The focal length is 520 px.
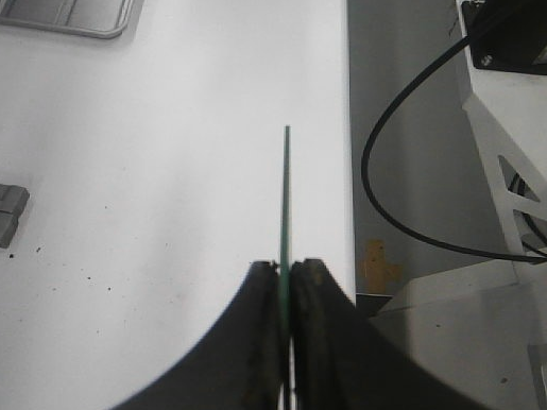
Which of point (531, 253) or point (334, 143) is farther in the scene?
point (531, 253)

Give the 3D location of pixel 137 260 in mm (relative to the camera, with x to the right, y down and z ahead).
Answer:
(-85, 35, 332)

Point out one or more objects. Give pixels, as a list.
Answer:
- board [286, 190]

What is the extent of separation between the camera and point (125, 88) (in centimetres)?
39.2

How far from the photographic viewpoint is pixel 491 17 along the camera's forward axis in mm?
414

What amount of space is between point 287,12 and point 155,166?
0.19m

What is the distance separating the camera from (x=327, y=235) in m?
0.36

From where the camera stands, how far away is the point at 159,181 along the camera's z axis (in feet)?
1.18

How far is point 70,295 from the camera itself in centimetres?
31.7

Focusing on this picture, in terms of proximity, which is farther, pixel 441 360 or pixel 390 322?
pixel 390 322

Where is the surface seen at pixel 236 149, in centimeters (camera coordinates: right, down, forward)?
(-2.7, -4.1, 38.0)

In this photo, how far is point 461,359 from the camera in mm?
648

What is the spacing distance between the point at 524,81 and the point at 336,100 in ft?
0.57

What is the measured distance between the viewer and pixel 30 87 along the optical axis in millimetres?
380

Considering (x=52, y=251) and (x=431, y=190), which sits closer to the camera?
(x=52, y=251)

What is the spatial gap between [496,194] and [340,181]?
21.0cm

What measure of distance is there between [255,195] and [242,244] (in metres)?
0.04

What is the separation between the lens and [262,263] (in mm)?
121
